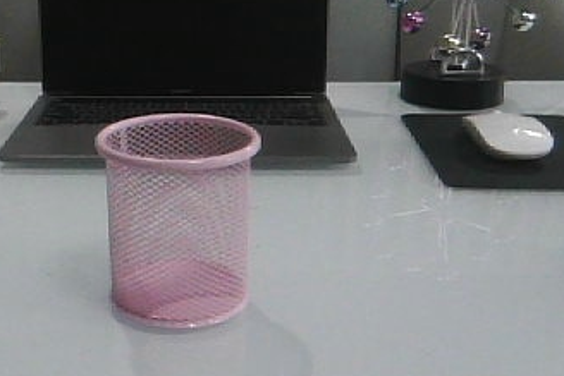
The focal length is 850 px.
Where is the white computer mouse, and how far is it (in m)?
(502, 136), 0.704 m
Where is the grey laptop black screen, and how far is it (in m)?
(210, 2), 0.874 m
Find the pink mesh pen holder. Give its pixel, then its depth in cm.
(181, 184), 42.9 cm
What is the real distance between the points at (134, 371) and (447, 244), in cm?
25.3
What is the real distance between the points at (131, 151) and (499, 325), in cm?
23.0
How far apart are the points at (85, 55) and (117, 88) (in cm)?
4.8
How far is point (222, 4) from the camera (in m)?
0.87
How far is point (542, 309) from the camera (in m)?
0.49
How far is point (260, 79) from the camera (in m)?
0.89
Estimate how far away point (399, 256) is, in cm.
55.1
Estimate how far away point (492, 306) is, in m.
0.49
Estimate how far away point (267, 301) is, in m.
0.50
